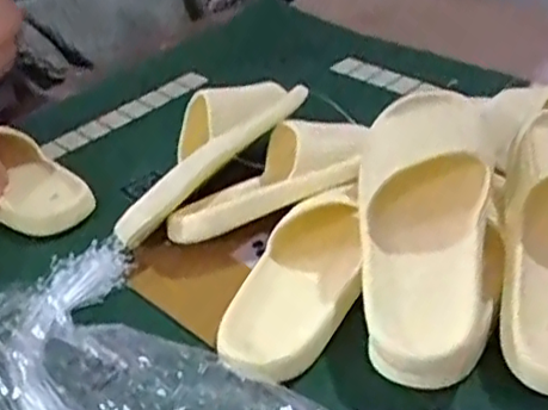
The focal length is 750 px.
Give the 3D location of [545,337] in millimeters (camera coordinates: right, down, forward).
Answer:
(195, 96, 531)

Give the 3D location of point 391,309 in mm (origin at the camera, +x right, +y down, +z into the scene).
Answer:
(82, 73, 519)

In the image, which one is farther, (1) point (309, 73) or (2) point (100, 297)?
(1) point (309, 73)

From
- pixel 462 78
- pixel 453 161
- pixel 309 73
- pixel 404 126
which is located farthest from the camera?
pixel 309 73

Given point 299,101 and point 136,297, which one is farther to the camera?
point 299,101

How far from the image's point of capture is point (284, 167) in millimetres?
721

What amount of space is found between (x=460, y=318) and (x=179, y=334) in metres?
0.234

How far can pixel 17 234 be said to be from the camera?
742 mm

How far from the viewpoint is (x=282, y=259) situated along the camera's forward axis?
2.143ft

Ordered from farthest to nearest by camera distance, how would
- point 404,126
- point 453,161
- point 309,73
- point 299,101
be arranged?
point 309,73 > point 299,101 > point 404,126 > point 453,161

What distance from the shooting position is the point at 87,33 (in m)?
1.215

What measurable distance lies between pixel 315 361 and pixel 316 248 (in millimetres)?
114

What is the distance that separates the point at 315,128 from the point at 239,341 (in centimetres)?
21.4

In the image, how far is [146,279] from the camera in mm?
664

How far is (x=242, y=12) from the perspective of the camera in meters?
1.177

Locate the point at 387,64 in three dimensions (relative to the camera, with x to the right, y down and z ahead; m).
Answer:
(0.138, -0.171, 0.903)

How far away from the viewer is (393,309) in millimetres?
518

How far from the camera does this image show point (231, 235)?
0.689m

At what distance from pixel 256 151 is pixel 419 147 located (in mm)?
198

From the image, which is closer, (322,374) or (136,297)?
(322,374)

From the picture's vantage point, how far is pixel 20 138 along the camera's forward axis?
0.810m

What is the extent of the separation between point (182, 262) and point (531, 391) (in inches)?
13.13

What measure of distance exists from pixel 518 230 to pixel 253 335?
215 millimetres
